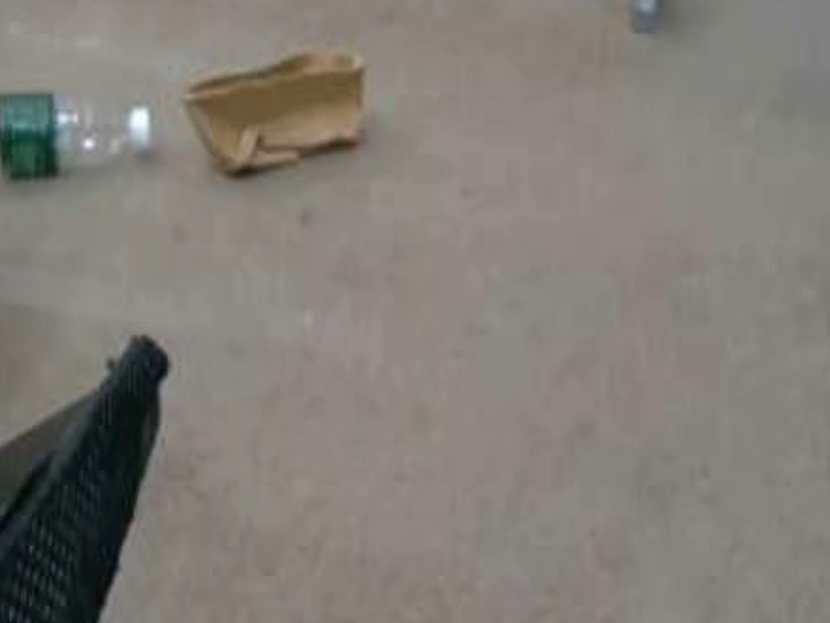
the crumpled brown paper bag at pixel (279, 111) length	19 cm
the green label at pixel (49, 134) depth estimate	91 cm
